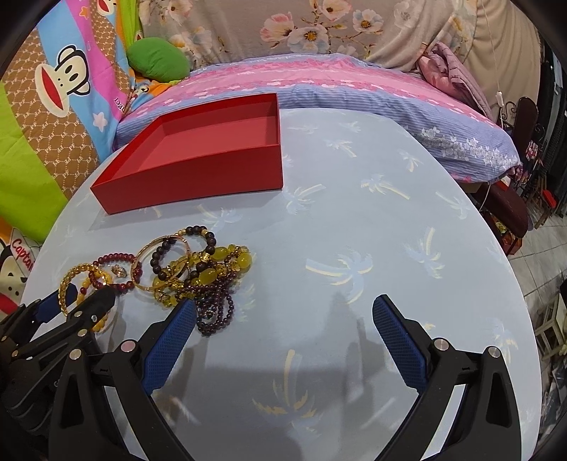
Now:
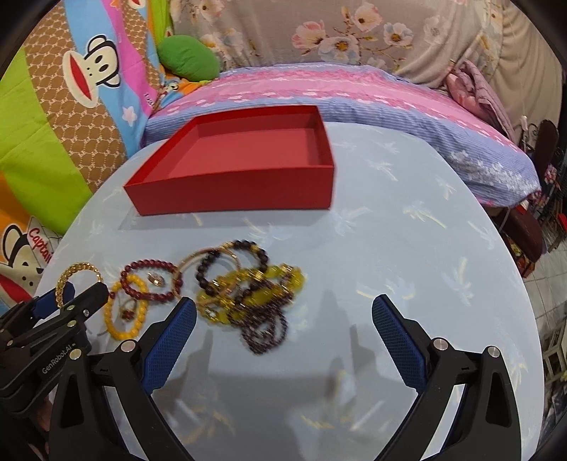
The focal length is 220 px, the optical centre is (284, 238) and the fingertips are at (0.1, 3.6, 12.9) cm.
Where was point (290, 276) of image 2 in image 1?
[236, 255]
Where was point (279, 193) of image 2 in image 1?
[229, 178]
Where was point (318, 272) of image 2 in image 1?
[266, 250]
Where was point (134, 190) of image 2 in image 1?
[101, 190]
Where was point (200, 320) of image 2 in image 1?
[155, 304]
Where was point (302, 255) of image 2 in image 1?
[251, 236]
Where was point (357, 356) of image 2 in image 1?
[309, 335]
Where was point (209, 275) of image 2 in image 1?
[164, 262]
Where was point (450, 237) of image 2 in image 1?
[414, 209]
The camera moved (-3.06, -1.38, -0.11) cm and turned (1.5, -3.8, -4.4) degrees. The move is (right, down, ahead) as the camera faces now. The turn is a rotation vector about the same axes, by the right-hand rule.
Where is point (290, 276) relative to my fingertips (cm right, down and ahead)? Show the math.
In image 1: (236, 255)
Lens distortion: small
With the camera's turn undone = (236, 255) rotated by (-1.5, 3.8, 4.4) degrees = (250, 257)
Disparity in x = 250 − 290 = -40 px
Pixels from centre = 250 − 284 = -34 px
Depth = (focal length × move right − pixels from centre × move ahead) / disparity = (220 × (-3.06) − (-34) × (-0.11)) / (-40) = (-673.2 − 3.74) / (-40) = -676.94 / (-40) = 16.9 cm
Right of the camera = (x − centre x) × depth / focal length = (290 − 284) × 16.9 / 220 = 0.5 cm
Down from the camera = (y − centre y) × depth / focal length = (276 − 238) × 16.9 / 220 = 2.9 cm
From the fingertips = (right, down, depth) − fingertips = (0.5, 2.9, 16.9) − (0.1, 3.6, 12.9) = (0.4, -0.7, 4.0) cm
If I closed now, would that point be between the fingertips? no
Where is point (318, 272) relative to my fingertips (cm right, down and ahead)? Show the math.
In image 1: (266, 250)
Lens distortion: small
With the camera's turn undone = (266, 250) rotated by (-1.5, 3.8, 4.4) degrees = (280, 255)
Disparity in x = 280 − 318 = -38 px
Pixels from centre = 280 − 284 = -4 px
Depth = (focal length × move right − pixels from centre × move ahead) / disparity = (220 × (-3.06) − (-4) × (-0.11)) / (-38) = (-673.2 − 0.44) / (-38) = -673.64 / (-38) = 17.7 cm
Right of the camera = (x − centre x) × depth / focal length = (318 − 284) × 17.7 / 220 = 2.7 cm
Down from the camera = (y − centre y) × depth / focal length = (272 − 238) × 17.7 / 220 = 2.7 cm
From the fingertips = (right, down, depth) − fingertips = (2.7, 2.7, 17.7) − (0.1, 3.6, 12.9) = (2.6, -0.9, 4.8) cm
If I closed now, would that point be between the fingertips? no
